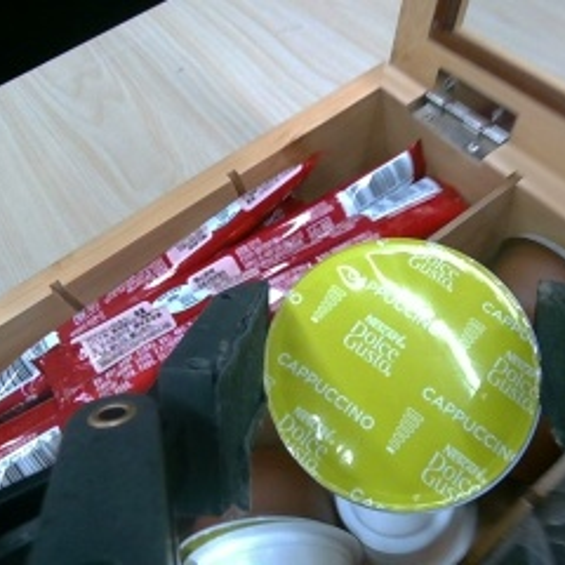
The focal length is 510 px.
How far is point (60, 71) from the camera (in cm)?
36.3
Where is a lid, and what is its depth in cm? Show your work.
Position in the image: (401, 356)
Endpoints: (402, 238), (402, 509)
Size in pixels = 509 - 238 = 271 px
Actual size ≈ 4.5 cm
Distance = focal length · actual size / size in pixels = 510 · 4.5 / 271 = 8.5 cm
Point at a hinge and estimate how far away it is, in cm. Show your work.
Position in the image: (469, 121)
Endpoints: (449, 141), (481, 94)
Size in pixels = √((481 - 449)² + (141 - 94)²) = 57 px
Actual size ≈ 1.9 cm
Distance = focal length · actual size / size in pixels = 510 · 1.9 / 57 = 17.0 cm
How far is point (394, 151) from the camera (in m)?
0.21
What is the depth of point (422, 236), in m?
0.18
